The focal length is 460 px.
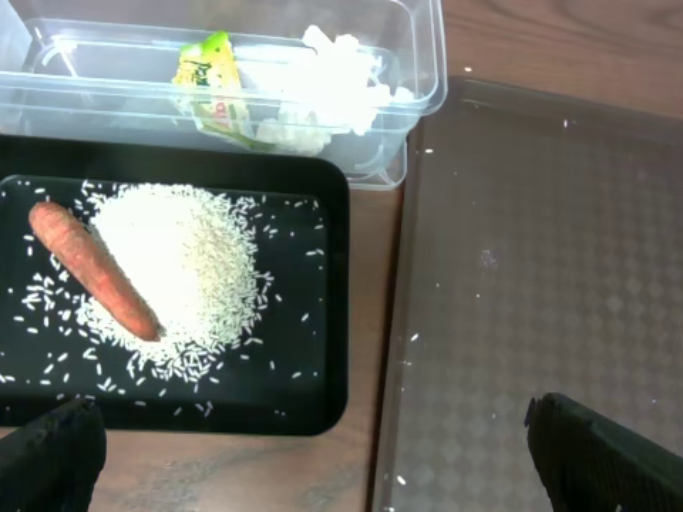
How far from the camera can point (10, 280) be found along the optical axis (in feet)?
1.00

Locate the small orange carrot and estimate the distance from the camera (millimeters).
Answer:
(93, 270), 297 millimeters

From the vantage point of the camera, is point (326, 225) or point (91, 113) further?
point (326, 225)

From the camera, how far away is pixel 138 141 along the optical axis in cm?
32.6

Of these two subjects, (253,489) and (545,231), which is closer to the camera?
(253,489)

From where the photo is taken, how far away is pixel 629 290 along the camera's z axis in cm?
37.6

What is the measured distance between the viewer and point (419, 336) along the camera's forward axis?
337 millimetres

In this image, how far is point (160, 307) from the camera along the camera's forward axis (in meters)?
0.32

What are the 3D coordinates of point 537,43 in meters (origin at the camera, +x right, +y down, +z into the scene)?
(0.190, -0.207, 0.459)

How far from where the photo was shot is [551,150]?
414 millimetres

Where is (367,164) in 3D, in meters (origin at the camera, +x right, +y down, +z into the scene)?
(0.019, -0.070, 0.356)

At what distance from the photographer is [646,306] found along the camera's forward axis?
1.226ft

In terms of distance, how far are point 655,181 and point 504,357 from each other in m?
0.22

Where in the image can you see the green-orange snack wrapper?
[215,86]

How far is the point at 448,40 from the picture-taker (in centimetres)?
44.4

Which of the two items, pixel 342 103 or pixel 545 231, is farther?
pixel 545 231

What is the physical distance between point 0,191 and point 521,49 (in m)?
0.47

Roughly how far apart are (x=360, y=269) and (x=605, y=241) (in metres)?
0.21

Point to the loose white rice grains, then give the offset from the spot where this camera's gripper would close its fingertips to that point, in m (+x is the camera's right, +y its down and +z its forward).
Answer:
(197, 249), offset (-0.099, -0.039, 0.239)

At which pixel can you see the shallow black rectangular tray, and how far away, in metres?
[332, 285], 0.339 metres

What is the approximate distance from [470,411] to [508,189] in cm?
18.3
